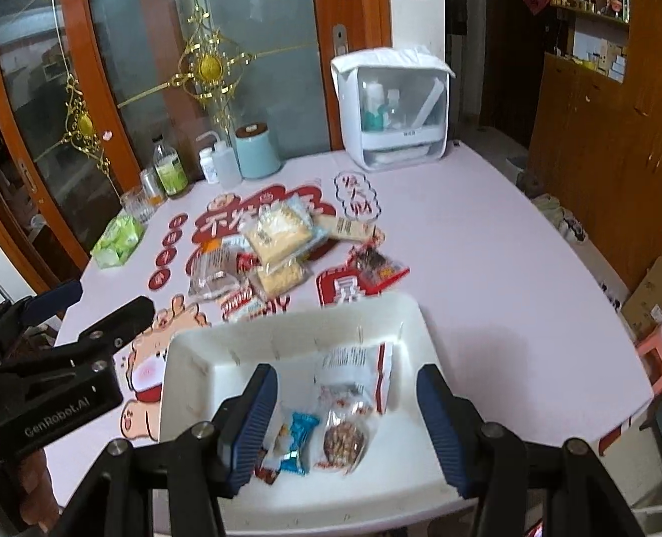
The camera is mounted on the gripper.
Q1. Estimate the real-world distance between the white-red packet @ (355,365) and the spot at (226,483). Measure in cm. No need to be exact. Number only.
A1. 27

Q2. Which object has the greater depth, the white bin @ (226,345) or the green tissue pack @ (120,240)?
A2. green tissue pack

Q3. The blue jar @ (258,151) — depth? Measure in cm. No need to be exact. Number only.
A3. 72

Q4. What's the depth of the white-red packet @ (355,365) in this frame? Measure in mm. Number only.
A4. 326

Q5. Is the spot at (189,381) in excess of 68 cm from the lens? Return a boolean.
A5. false

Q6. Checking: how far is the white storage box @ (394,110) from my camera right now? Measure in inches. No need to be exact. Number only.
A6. 25

